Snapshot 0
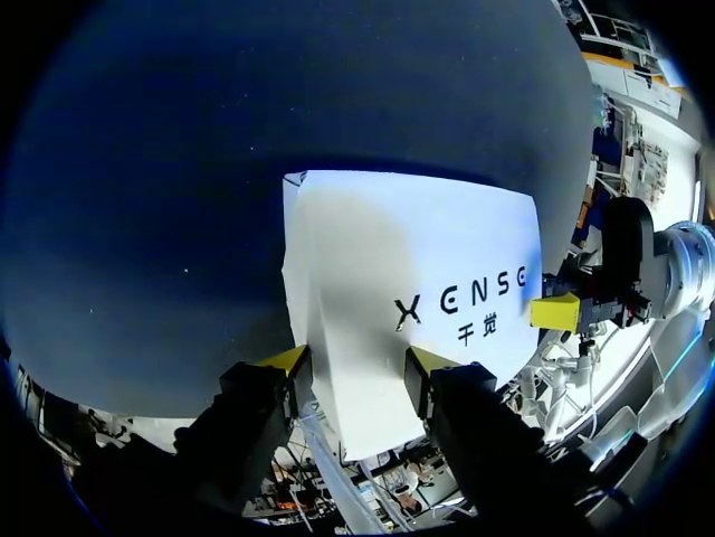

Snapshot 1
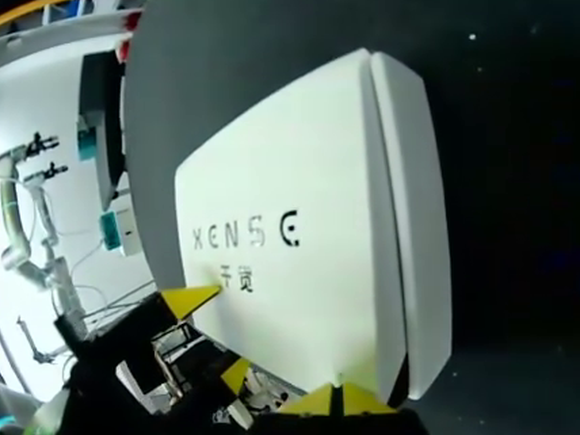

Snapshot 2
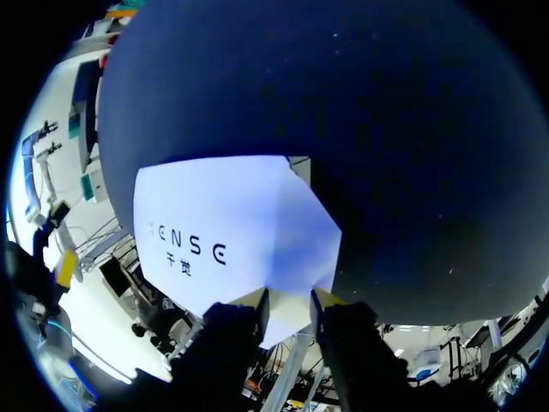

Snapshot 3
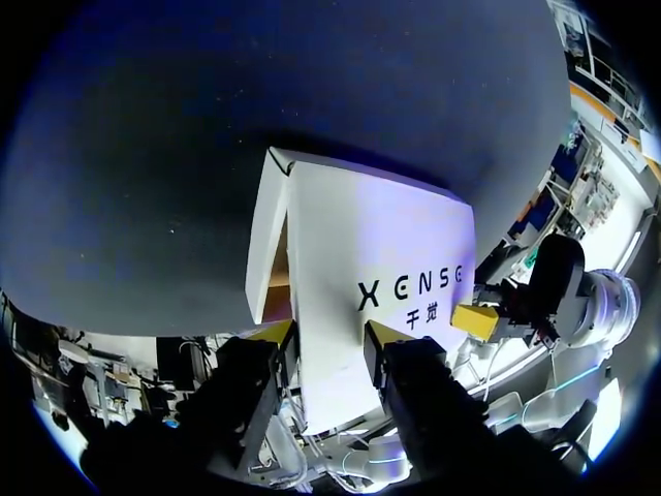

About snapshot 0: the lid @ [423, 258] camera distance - 12.2 centimeters
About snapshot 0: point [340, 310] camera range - 10.5 centimeters
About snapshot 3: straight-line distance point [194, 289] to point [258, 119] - 16.1 centimeters
